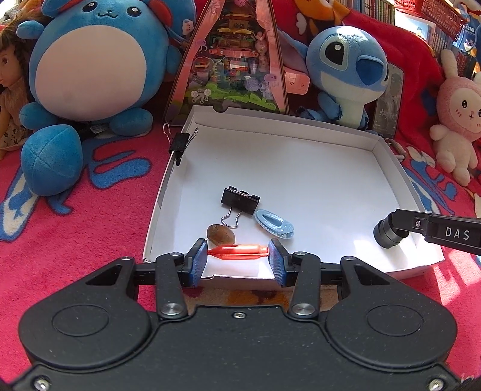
Please estimate how far the black binder clip near <239, 199> lies from the round blue plush near <90, 66>. Give it in mm.
221
How far does the light blue hair clip near <273, 224> extend at its longest? Give it in mm.
40
Work out whether the brown nut or the pink triangular toy house is the more distant one.
pink triangular toy house
Which is closer to the camera if you compare the black round lens and the white shallow box?
black round lens
Measure how far the black round lens near <389, 235> and the brown nut near <220, 235> are from each other. Give it in mm.
174
